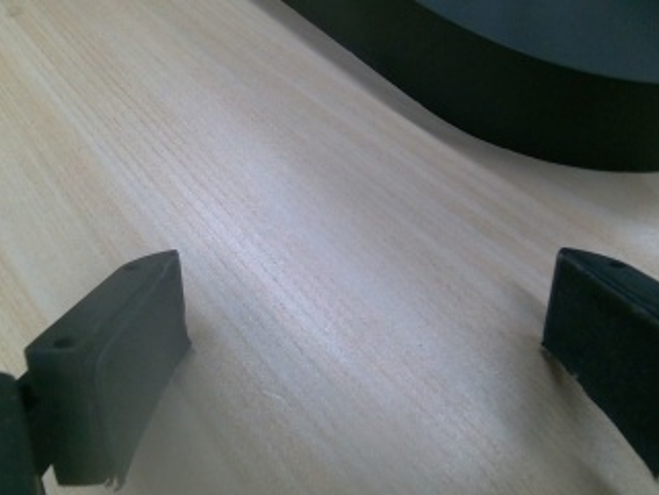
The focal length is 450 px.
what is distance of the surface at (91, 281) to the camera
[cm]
10.9

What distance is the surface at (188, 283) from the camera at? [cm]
10.9

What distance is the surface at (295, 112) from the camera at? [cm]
13.5

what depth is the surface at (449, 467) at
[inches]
3.5

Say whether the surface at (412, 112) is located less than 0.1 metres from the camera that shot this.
no

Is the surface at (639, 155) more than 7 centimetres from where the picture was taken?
yes

